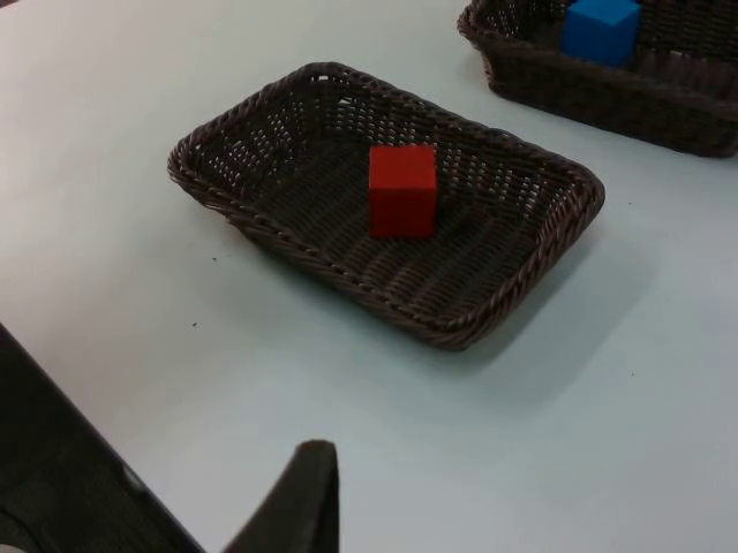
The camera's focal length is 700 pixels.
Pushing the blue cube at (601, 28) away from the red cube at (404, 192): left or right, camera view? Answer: right
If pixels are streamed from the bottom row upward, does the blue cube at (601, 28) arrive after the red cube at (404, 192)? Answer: yes
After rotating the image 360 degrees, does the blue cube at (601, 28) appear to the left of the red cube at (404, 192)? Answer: no
